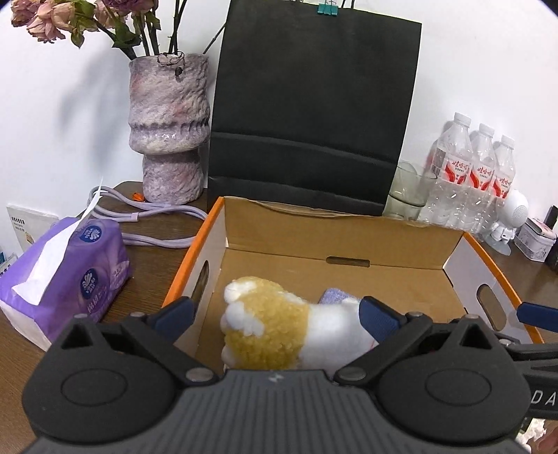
How far does the camera sit from the point at (x=245, y=158)?
33.5 cm

Which is the far one, the point at (x=351, y=104) or the point at (x=341, y=186)?
the point at (x=341, y=186)

which one closer to camera, the point at (x=335, y=64) or the point at (x=297, y=306)?
the point at (x=297, y=306)

please estimate depth for the point at (x=302, y=21)
24.3 cm

Is the gap between the camera and the point at (x=374, y=261) smaller than 20 cm?
no

